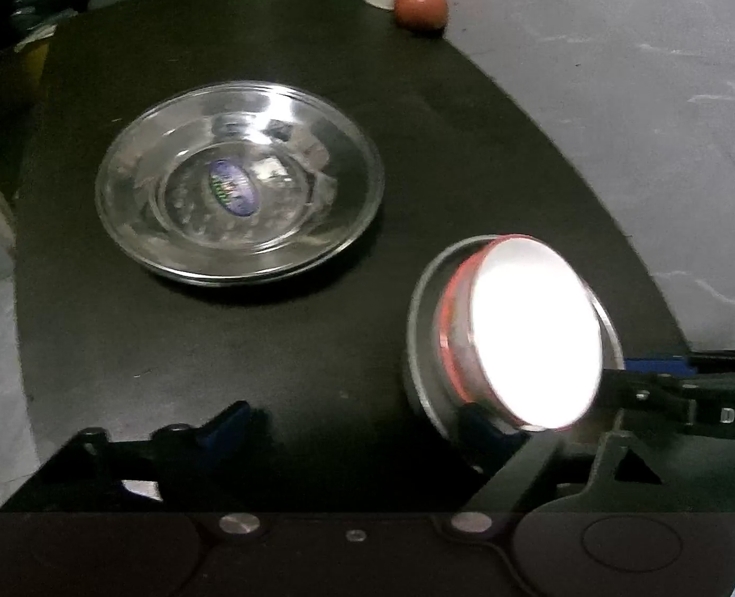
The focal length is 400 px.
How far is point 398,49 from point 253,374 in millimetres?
387

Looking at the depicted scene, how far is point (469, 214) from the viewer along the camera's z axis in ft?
0.90

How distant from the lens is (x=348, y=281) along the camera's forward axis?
0.22 metres

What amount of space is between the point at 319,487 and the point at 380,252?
0.449ft

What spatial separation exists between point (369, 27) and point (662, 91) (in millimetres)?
336

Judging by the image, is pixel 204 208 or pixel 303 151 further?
pixel 303 151

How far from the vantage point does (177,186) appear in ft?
0.69

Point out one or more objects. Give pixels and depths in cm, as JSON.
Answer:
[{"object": "tilted red-rimmed white bowl", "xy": [532, 331], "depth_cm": 15.7}, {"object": "shiny round steel plate", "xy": [239, 183], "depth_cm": 22.3}, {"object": "black worktop", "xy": [193, 347], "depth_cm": 17.9}, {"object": "red ball", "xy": [421, 6], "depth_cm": 38.3}, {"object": "grey-rimmed steel bowl", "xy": [418, 320], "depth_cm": 15.5}]

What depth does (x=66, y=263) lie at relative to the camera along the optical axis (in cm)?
17.7

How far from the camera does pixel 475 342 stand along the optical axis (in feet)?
0.46

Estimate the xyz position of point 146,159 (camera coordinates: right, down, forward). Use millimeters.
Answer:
(-133, -86, 202)

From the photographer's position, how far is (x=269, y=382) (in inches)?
7.16

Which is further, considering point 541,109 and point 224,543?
point 541,109

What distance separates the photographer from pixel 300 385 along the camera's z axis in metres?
0.19

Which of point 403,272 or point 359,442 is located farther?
point 403,272

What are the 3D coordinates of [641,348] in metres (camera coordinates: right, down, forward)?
(0.225, 0.039, 0.266)

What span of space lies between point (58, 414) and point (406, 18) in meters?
0.52

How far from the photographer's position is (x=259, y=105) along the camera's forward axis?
0.24 metres
